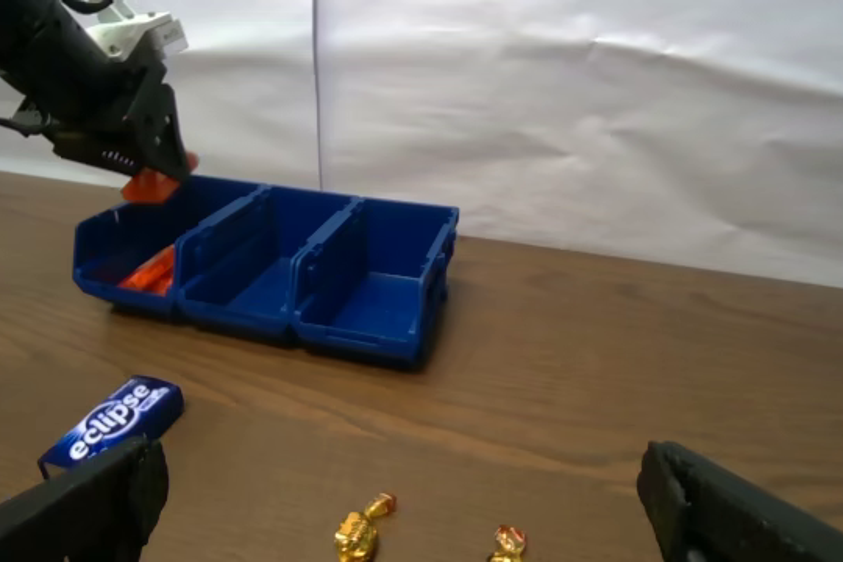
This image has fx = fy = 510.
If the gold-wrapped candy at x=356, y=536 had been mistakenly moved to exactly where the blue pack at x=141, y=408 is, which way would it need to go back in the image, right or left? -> Right.
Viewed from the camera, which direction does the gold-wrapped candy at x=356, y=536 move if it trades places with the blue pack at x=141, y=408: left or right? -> Left.
